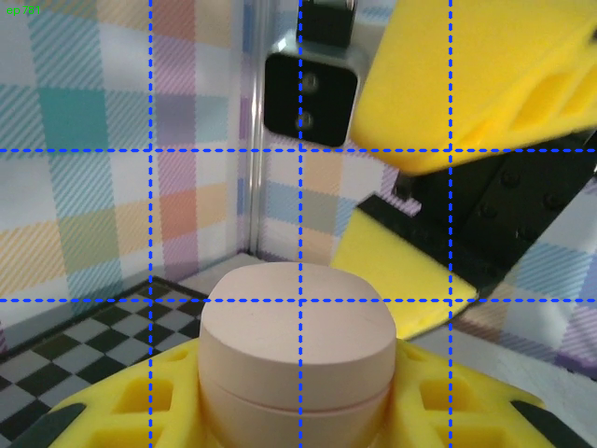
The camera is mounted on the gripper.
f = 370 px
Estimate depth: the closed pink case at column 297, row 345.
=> 2.3 inches
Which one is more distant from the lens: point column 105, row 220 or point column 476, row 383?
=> point column 105, row 220
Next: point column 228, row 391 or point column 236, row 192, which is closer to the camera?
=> point column 228, row 391
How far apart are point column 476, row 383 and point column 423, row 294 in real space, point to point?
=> 2.7 inches
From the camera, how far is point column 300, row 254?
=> 33.9 inches
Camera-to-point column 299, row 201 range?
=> 32.6 inches
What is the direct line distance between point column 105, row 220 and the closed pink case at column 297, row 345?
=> 23.6 inches
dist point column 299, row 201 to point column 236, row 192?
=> 5.8 inches
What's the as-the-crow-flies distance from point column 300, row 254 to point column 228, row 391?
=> 31.7 inches
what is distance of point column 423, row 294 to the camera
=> 5.1 inches
